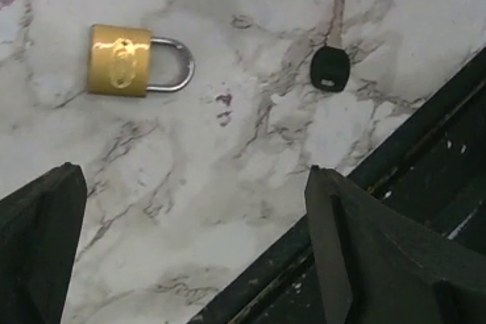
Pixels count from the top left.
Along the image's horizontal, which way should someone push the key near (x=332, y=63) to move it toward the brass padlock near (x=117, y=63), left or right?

left

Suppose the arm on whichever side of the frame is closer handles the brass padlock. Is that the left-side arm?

yes

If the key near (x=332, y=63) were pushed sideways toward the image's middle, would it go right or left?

left

